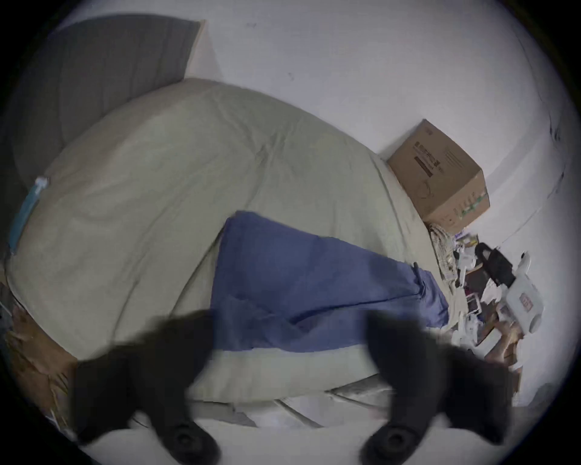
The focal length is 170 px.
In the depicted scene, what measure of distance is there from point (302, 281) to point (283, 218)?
0.383 feet

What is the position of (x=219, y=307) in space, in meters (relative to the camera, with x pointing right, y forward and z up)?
(-0.081, 0.173, -0.084)

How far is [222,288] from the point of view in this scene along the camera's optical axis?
0.187 meters

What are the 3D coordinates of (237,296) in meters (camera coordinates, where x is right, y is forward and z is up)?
(-0.063, 0.188, -0.075)

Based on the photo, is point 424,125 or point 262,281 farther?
point 424,125

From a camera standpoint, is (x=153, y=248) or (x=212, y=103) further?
(x=212, y=103)

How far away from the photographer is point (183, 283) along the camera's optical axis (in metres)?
0.174

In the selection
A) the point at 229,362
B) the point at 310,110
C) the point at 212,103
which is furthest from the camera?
the point at 310,110

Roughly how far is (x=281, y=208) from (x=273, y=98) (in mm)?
863

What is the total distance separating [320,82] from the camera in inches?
28.47

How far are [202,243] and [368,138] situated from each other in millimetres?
1245

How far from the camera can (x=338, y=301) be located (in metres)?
0.247

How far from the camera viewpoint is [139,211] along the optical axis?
7.25 inches

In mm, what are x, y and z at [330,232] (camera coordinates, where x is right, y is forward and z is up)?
(79, 338, 3)

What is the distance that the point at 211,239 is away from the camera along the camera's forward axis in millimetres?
220

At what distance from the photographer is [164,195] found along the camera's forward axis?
0.714ft

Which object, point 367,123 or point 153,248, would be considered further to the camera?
point 367,123

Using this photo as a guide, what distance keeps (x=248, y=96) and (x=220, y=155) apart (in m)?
0.587

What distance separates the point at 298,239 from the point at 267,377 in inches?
8.05

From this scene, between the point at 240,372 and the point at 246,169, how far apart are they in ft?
1.122

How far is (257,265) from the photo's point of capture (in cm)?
22.0

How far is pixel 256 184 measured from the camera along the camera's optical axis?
317 millimetres

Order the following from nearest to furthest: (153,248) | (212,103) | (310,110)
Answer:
(153,248)
(212,103)
(310,110)
